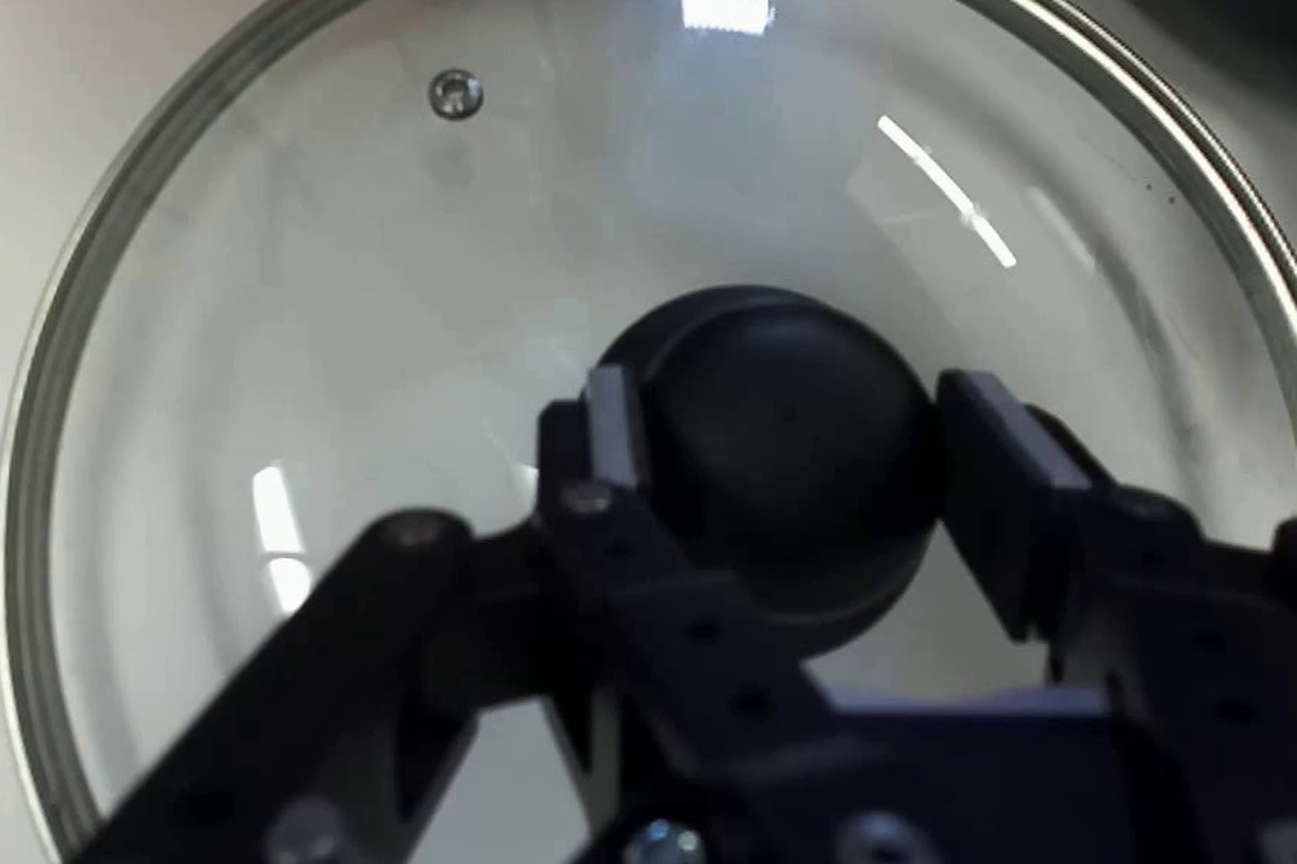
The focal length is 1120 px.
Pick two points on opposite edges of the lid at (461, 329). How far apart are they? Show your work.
Actual size ~ 24.0 cm
Edges: (7, 444), (1213, 140)
Size in pixels = sqrt((1213 - 7)**2 + (444 - 140)**2) = 1244 px
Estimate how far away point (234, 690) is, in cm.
9.7
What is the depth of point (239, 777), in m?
0.087
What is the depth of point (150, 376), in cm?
22.9
